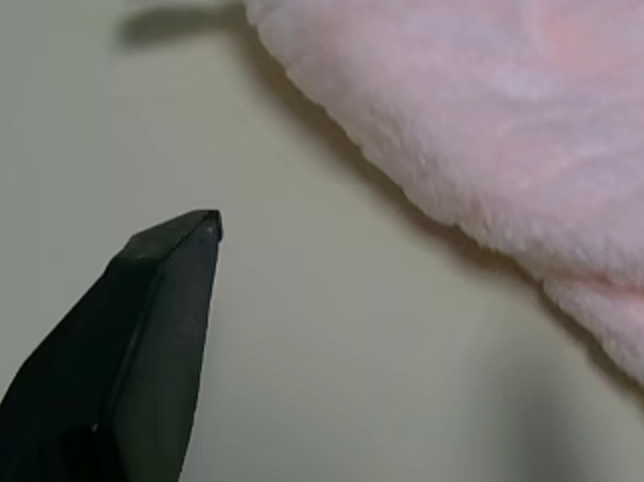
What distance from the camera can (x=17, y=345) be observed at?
177mm

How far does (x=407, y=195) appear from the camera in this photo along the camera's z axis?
0.194 meters

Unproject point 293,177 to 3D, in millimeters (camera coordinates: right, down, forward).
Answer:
(-7, -16, 196)

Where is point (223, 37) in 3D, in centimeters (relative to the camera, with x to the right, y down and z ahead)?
(-2.8, -5.9, 22.5)

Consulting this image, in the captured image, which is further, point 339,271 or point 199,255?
point 339,271

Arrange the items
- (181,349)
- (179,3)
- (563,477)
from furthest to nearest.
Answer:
(179,3) → (563,477) → (181,349)

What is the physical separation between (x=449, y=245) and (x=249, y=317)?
5.0 centimetres

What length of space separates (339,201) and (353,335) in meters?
0.035

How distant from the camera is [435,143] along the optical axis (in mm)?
186

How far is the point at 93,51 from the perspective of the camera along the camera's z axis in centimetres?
22.3

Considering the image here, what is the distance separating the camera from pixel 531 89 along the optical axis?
0.203 m

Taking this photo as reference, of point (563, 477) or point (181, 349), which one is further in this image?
point (563, 477)

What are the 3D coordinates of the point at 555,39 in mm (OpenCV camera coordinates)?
(67, -58, 219)

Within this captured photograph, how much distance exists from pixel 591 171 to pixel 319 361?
0.273 ft

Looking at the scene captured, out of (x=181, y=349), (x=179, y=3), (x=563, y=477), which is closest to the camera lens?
(x=181, y=349)

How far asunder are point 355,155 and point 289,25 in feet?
0.124

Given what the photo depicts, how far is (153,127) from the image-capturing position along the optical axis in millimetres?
206

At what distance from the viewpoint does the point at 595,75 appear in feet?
0.711

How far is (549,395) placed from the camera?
0.552 feet

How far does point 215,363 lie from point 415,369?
4.3 centimetres

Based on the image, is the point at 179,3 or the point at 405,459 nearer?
the point at 405,459

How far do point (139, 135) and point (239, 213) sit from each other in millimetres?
37

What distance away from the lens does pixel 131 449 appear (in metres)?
0.083
